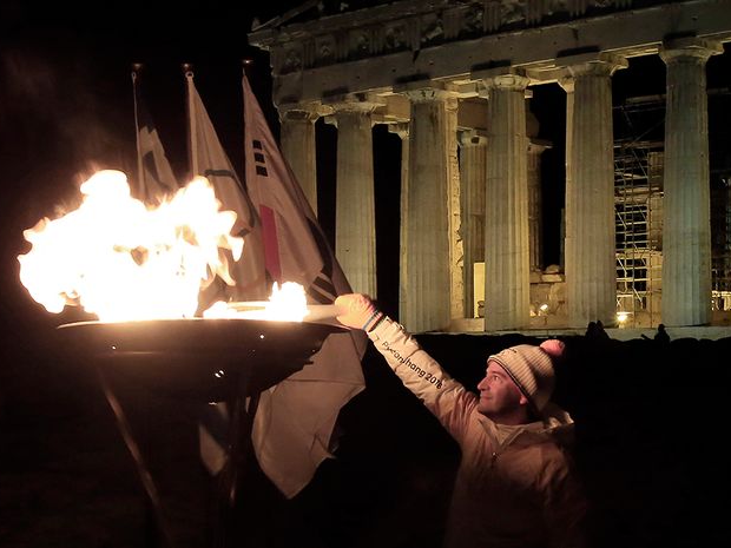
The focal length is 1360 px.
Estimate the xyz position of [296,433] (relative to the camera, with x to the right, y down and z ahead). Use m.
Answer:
(-0.45, 1.05, 8.97)

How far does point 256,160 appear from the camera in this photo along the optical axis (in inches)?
380

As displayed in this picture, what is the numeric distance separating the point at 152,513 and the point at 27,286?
60.3 inches

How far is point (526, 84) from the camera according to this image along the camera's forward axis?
152ft

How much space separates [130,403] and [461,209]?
148 feet

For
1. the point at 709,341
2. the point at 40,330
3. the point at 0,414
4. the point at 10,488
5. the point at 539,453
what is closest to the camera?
the point at 539,453

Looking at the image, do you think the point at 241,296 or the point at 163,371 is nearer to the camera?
the point at 163,371

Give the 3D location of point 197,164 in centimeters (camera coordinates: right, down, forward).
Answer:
(-116, -76, 942)

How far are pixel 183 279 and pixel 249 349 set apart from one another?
0.64m

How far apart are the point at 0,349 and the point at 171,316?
606 inches

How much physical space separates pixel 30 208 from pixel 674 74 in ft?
75.5

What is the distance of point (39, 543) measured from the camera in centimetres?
1344

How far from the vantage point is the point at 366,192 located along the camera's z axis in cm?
5086

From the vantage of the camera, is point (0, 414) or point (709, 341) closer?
point (0, 414)

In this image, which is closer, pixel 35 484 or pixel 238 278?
pixel 238 278

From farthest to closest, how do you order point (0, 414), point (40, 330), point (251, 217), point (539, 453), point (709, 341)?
point (709, 341) > point (40, 330) > point (0, 414) > point (251, 217) > point (539, 453)

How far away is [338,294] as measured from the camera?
922 cm

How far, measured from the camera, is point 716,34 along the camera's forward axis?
40594 millimetres

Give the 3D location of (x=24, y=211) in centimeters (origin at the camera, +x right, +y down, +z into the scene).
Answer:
(-628, -115, 2514)

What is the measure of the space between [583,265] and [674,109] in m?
5.78

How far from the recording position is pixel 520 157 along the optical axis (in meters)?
46.0

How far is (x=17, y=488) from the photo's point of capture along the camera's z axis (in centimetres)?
1509

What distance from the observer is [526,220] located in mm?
46267
